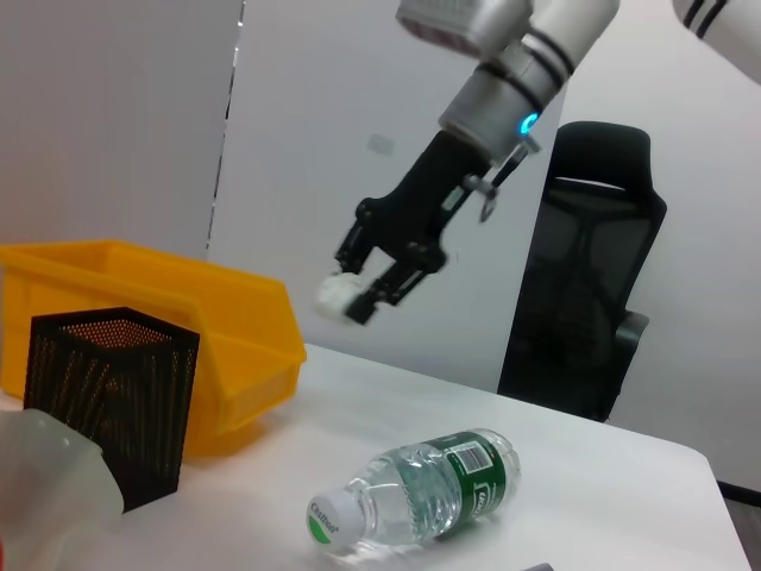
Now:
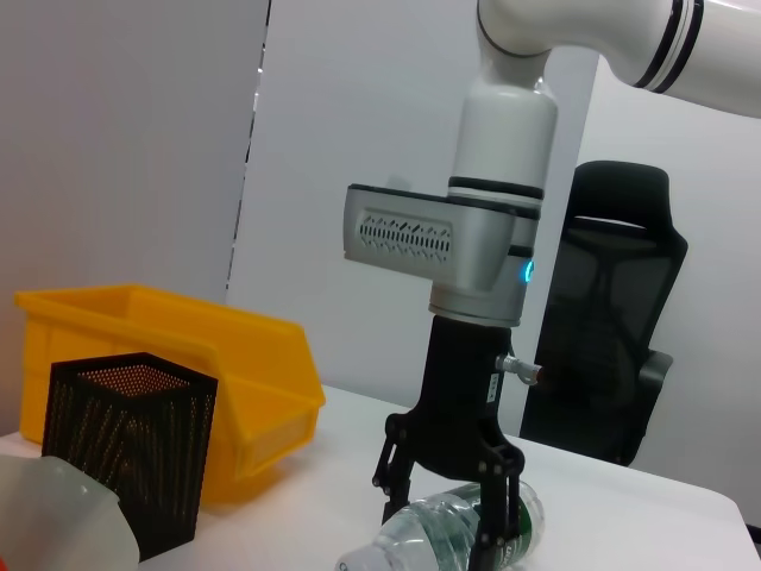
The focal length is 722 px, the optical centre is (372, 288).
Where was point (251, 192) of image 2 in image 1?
[231, 148]
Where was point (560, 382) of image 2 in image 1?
[538, 342]
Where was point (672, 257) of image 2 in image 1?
[651, 219]
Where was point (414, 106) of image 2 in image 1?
[397, 62]
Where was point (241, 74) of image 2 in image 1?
[221, 26]
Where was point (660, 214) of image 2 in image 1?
[640, 176]
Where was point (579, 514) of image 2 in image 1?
[554, 467]
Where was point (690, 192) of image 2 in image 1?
[670, 154]
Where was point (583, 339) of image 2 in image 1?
[561, 300]
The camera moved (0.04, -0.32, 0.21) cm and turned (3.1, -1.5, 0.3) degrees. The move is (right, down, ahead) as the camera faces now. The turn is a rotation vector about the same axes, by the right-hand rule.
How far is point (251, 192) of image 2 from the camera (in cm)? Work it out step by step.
Same point in image 1: (231, 148)
Lens distortion: small
Corrected for the turn = (231, 148) rotated by (-3.1, 1.5, -0.3) degrees = (251, 189)
Disparity in y = 189 - 192 = -3 px, too small to triangulate
Depth by eye ≈ 91.8 cm
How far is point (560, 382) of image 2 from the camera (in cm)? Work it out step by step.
Same point in image 1: (538, 342)
Lens distortion: small
Corrected for the turn = (538, 342) rotated by (-3.1, 1.5, -0.3) degrees = (559, 381)
Disparity in x = 559 - 560 = -1 px, too small to triangulate
Depth by eye ≈ 228.1 cm
